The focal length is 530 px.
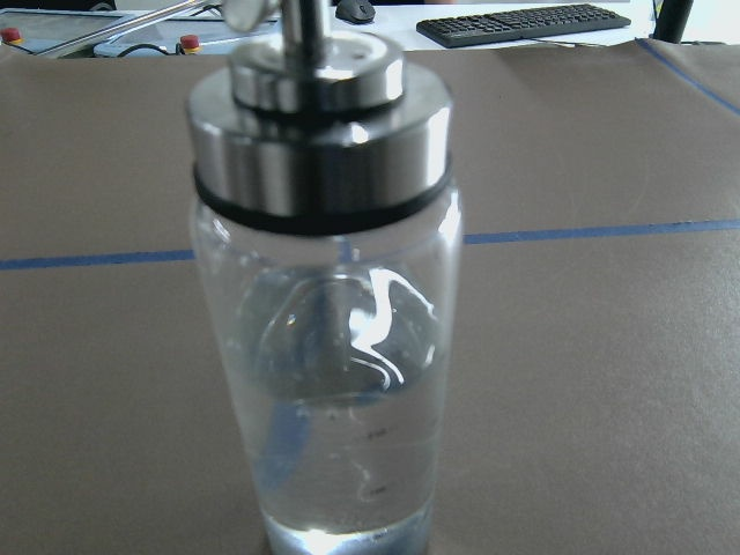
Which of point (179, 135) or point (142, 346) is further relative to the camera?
point (179, 135)

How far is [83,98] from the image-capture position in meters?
0.53

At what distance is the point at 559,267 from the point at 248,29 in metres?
0.27

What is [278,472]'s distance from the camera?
138 millimetres

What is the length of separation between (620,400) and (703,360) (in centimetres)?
5.8

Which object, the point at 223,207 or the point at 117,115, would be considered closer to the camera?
the point at 223,207

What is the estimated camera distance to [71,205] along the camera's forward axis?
0.38 m

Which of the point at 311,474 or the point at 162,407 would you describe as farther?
the point at 162,407

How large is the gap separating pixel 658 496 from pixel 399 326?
158 millimetres

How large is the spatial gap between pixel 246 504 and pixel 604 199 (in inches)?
12.64

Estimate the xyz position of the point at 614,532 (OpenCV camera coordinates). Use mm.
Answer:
(92, 98, 203)

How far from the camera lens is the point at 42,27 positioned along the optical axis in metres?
0.98

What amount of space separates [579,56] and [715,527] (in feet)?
1.94

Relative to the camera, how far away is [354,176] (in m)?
0.09

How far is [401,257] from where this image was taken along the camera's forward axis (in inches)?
5.22

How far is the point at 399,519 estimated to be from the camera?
0.16 metres

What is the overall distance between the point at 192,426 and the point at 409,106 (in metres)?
0.18

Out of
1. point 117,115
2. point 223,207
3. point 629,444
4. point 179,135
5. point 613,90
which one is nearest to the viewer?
point 223,207

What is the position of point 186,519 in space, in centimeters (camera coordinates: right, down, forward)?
(-7.1, 9.4, 20.5)

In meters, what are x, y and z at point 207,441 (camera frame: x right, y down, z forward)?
(-0.071, 0.072, 0.231)

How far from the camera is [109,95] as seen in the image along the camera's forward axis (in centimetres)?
53.9

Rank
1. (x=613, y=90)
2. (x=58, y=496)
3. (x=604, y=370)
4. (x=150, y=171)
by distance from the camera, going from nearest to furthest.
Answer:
(x=58, y=496) < (x=604, y=370) < (x=150, y=171) < (x=613, y=90)

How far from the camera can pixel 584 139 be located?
0.47 meters
